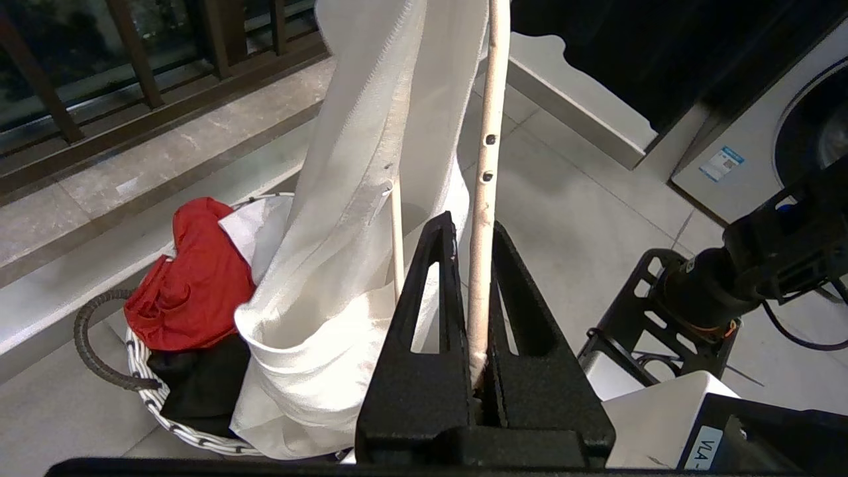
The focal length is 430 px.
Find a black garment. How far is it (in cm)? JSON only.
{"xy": [201, 373], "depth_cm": 53.1}
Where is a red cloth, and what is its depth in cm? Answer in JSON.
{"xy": [193, 290], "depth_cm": 54.6}
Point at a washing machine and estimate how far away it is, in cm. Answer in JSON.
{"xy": [784, 140], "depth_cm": 113.2}
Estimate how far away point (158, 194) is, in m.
0.725
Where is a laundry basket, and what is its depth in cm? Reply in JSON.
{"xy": [142, 381], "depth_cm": 51.6}
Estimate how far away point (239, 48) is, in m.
0.815
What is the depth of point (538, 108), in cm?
143.8
